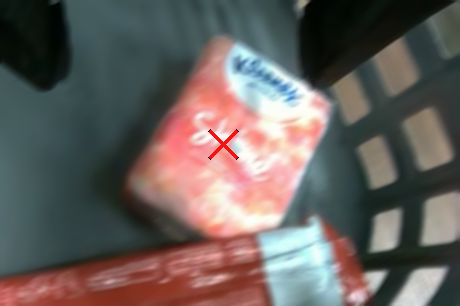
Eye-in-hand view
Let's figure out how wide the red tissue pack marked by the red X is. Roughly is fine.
5 centimetres
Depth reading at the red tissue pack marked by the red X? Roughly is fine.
14 centimetres
